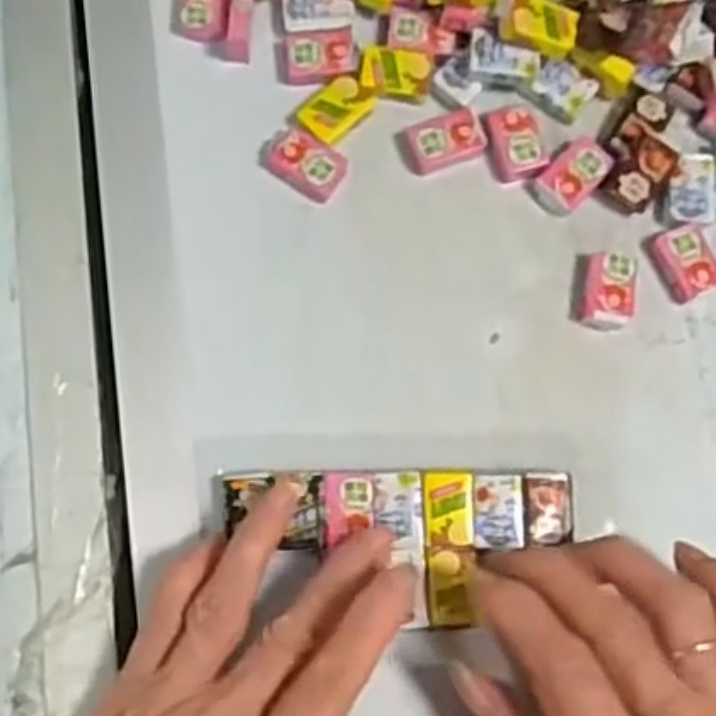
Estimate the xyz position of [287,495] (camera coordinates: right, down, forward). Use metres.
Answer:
(-0.023, 0.044, 0.333)

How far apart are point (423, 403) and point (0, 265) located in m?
0.160

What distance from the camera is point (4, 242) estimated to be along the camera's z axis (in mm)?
376

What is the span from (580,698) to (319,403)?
0.133m

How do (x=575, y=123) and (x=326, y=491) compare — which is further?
(x=575, y=123)

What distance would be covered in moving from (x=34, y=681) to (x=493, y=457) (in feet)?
0.569

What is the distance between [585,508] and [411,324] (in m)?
0.088

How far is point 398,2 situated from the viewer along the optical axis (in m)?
0.403

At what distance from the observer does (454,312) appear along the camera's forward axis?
0.382 m

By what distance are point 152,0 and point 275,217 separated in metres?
0.097

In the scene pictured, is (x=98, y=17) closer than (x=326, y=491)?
No

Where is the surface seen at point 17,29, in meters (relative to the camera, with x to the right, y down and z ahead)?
(-0.129, -0.124, 0.400)

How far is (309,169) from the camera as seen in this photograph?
1.250 feet

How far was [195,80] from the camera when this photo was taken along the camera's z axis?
39.4 centimetres

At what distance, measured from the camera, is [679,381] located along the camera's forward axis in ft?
1.255

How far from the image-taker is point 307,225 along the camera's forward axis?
1.262 feet

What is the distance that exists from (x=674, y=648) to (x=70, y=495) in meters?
0.199

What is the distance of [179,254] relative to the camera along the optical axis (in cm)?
37.7

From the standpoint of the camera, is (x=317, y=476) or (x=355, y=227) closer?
(x=317, y=476)

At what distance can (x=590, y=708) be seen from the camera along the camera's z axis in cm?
28.7

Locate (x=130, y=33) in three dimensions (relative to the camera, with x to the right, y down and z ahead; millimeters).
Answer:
(-86, -121, 399)
